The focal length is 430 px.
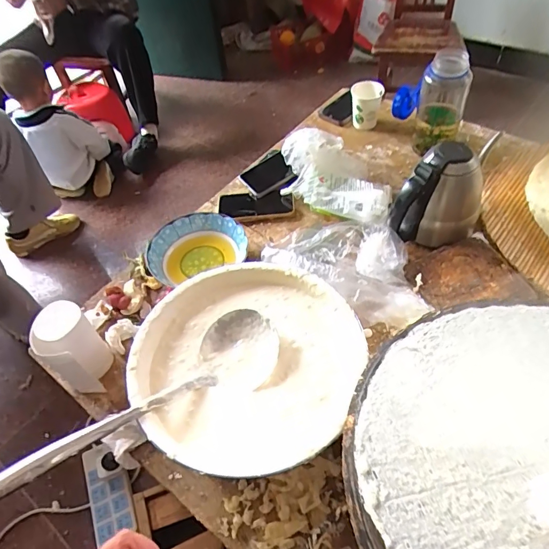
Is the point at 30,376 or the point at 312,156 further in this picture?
the point at 30,376

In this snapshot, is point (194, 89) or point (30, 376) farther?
point (194, 89)

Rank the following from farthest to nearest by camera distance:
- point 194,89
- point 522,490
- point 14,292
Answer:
point 194,89 > point 14,292 > point 522,490

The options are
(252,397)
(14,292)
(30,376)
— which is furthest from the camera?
(30,376)

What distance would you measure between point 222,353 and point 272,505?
0.19 metres

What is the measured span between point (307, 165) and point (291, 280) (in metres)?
0.31

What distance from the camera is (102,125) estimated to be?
1.74 meters

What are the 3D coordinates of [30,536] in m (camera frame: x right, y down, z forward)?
(-0.533, 0.572, 0.934)

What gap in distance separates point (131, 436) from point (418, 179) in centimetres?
55.7

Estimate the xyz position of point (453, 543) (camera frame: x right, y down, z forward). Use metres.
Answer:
(0.147, 0.221, 0.351)

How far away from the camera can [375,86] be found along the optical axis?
969 millimetres

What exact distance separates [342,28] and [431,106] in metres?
1.74

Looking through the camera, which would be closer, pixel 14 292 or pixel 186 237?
pixel 186 237

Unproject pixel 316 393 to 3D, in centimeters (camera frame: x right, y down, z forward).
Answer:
(5.2, 14.5, 52.0)

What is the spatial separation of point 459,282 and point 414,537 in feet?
1.36

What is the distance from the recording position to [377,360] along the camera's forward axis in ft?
1.55

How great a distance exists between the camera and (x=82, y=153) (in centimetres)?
148.6

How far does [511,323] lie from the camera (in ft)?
1.56

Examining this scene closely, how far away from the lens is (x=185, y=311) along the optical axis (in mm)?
620

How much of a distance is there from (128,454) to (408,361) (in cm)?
38.2

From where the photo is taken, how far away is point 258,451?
466mm

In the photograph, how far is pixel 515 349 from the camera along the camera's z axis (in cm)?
45.5

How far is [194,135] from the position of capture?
1.81 m
